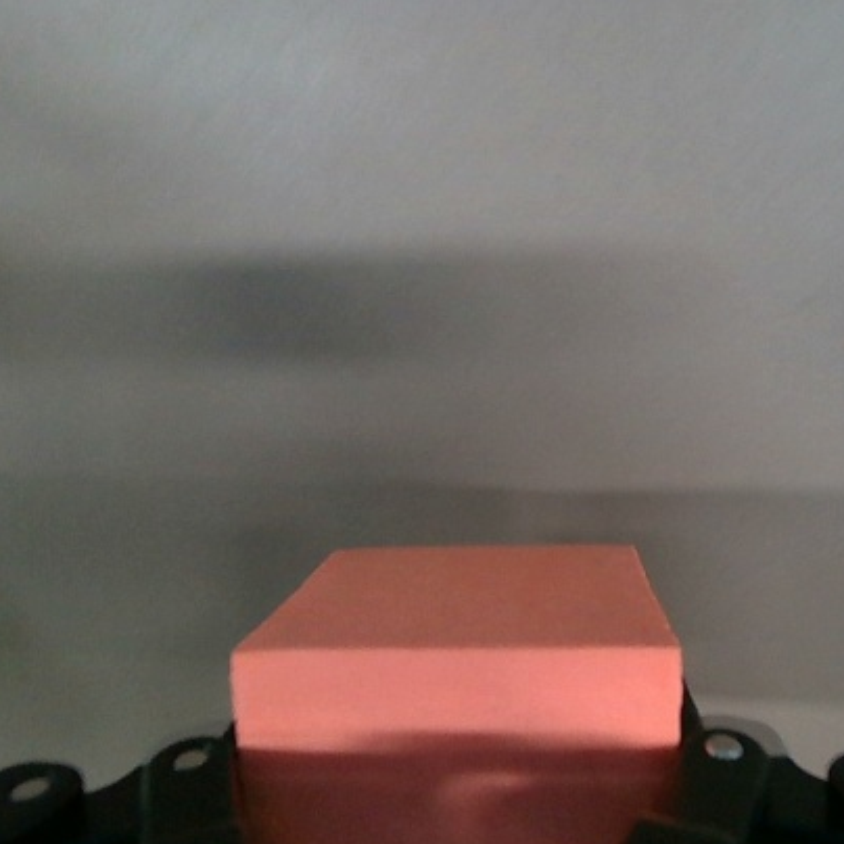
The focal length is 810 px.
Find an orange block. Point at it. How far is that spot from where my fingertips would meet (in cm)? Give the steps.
Where the fingertips would meet: at (480, 663), depth: about 16.4 cm
Orange block: at (448, 705), depth: about 10.5 cm
Forward = object depth - fingertip depth = 10.5 - 16.4 = -5.9 cm
Right of the fingertips: about 0.0 cm
Down from the fingertips: about -1.6 cm
Distance = sqrt(forward^2 + right^2 + down^2) = sqrt((-5.9)^2 + 0.0^2 + (-1.6)^2) = 6.1 cm
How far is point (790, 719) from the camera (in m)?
0.226
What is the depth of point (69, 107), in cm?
22.5
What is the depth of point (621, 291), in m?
0.208
